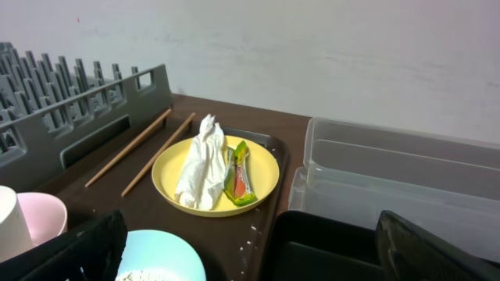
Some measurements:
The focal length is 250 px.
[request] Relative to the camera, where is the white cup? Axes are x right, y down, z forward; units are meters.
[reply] (-0.184, 0.083, 0.200)
